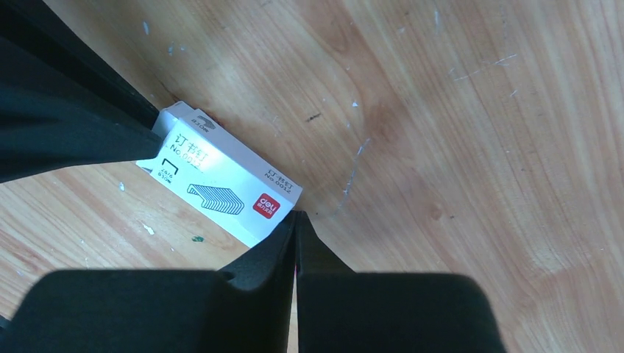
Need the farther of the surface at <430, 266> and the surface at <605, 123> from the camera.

The surface at <430, 266>.

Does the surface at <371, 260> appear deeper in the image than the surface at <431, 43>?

Yes.

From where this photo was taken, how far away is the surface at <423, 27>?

Roughly 11.0 cm.

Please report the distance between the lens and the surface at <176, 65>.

Roughly 12.2 cm.

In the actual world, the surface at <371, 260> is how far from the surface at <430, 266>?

Roughly 3.1 cm.

